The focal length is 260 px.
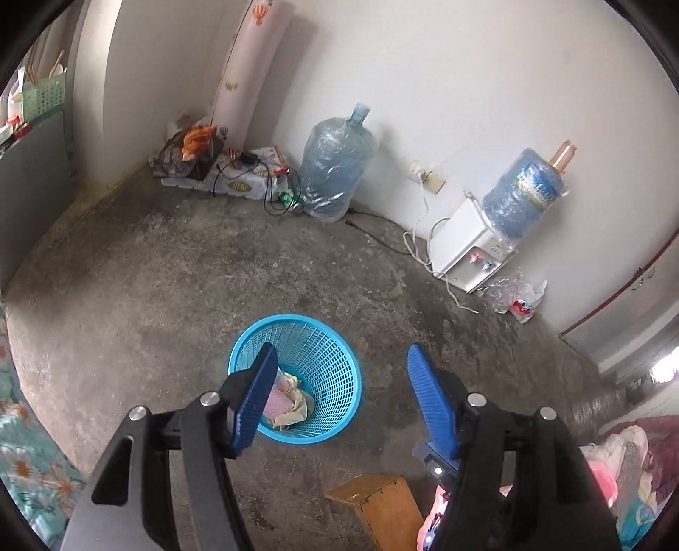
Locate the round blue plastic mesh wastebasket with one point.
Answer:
(296,377)

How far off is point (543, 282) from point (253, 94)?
184.0 cm

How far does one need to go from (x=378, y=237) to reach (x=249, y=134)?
2.621 ft

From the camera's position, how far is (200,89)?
84.8 cm

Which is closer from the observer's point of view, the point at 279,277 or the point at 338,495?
the point at 338,495

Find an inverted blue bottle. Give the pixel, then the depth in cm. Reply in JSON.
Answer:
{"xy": [521, 196], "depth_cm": 81.4}

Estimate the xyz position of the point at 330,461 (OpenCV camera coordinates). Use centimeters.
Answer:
(-2.4, 44.9, 55.2)

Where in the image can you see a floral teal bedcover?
(30, 450)

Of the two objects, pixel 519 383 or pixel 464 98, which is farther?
pixel 519 383

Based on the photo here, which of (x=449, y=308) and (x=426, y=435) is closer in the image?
(x=426, y=435)

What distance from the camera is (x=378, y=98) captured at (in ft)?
2.83

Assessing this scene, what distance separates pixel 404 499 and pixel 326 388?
31.8 cm

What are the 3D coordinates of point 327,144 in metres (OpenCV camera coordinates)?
(-0.044, -0.507, 0.846)

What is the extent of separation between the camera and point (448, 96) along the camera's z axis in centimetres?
78.9

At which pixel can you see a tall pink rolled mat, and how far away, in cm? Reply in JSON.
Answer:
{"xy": [251, 72], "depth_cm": 68.6}

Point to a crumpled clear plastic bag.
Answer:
(513, 291)

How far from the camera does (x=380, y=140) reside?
1.01 metres

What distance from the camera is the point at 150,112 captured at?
2.166ft

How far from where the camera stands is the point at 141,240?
657mm

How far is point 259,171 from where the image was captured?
0.93 m

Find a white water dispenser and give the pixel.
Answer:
[470,246]

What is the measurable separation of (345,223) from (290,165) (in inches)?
15.77

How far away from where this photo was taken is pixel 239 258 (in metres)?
0.79
